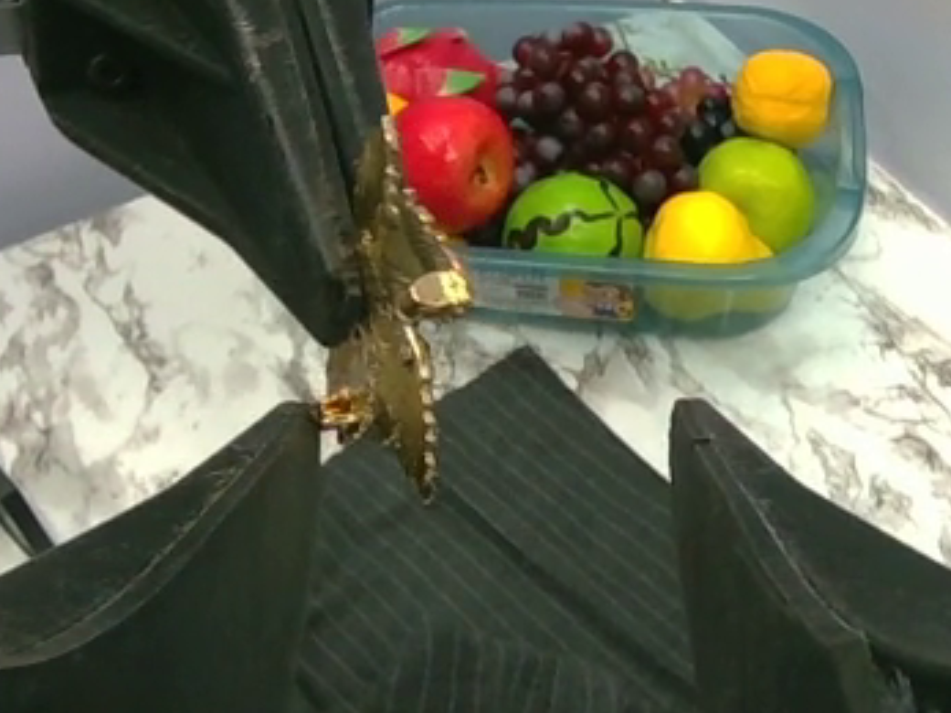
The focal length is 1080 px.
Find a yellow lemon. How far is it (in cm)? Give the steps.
Pixel: (782, 94)
Endpoints: (736, 80), (829, 111)
Size in the image = √((829 − 736)² + (111 − 80)²) = 98 px
True size ≈ 5.9 cm
Distance = focal length × true size / size in the image = 1080 × 5.9 / 98 = 65.0 cm
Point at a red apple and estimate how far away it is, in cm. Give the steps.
Pixel: (459, 157)
Endpoints: (447, 96), (471, 229)
Size in the image = √((471 − 447)² + (229 − 96)²) = 135 px
True size ≈ 7.7 cm
Distance = focal length × true size / size in the image = 1080 × 7.7 / 135 = 61.6 cm
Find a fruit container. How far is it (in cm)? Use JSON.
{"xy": [648, 294], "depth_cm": 59.5}
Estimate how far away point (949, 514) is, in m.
0.545
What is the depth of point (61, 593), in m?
0.083
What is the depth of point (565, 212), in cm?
60.3
